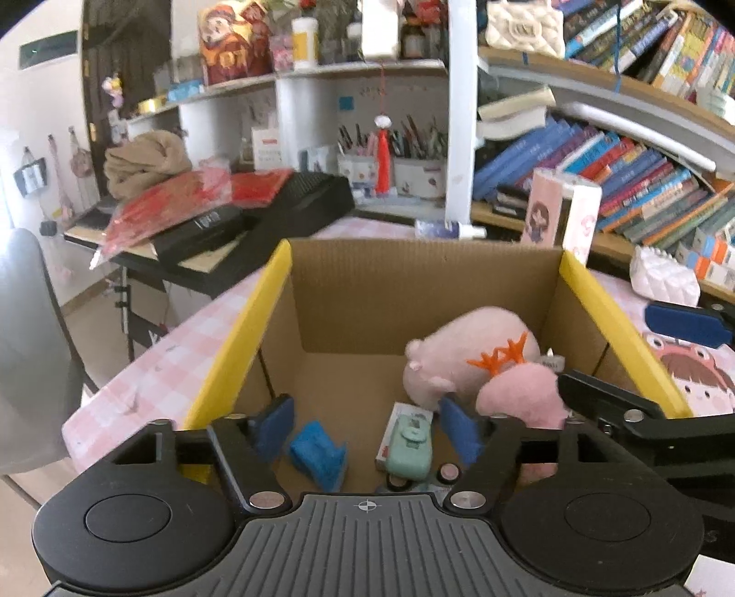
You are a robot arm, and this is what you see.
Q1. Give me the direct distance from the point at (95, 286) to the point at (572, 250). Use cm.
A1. 260.9 centimeters

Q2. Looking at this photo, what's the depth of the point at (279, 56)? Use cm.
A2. 58.1 centimeters

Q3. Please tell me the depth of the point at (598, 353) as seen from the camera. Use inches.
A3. 7.7 inches

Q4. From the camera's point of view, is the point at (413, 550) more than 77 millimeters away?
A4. no

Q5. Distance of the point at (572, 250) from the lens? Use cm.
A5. 31.0 centimeters

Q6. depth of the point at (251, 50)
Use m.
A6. 0.588 meters

